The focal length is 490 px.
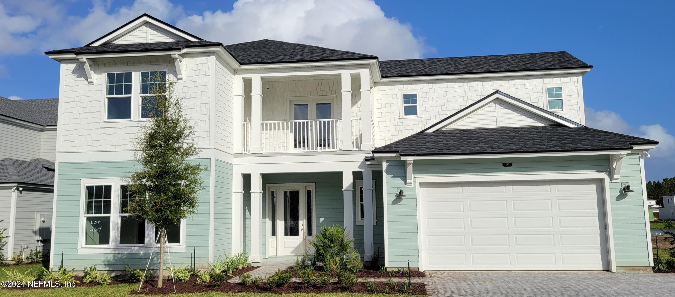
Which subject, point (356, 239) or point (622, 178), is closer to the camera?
point (622, 178)

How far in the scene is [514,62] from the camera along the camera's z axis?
54.5 feet

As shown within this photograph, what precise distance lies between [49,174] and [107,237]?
26.2ft

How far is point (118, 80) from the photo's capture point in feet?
42.3

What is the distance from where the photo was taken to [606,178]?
1162 cm

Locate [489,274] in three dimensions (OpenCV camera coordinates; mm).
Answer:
(3489, 2901, 11352)

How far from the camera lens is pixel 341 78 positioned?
14.3m

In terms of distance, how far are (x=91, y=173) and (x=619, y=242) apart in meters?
12.9

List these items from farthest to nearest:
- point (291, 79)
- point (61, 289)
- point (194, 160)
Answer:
point (291, 79) > point (194, 160) > point (61, 289)

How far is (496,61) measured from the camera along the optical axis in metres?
16.9

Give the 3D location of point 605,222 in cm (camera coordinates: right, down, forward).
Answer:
(630, 174, 1163)

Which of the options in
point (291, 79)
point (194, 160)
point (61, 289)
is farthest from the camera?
point (291, 79)

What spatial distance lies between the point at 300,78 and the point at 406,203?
5.05m

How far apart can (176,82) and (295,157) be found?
3738 millimetres

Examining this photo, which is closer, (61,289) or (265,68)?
(61,289)

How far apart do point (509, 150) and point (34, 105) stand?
20971 millimetres

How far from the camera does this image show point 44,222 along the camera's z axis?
17.5m

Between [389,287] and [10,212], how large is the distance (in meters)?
13.5

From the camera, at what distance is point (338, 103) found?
15.9 meters

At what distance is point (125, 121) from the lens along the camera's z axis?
41.5ft

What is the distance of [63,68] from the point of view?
42.9 ft

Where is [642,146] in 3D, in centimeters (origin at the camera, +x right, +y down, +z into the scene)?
(701, -4, 1137)

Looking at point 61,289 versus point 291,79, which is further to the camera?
point 291,79
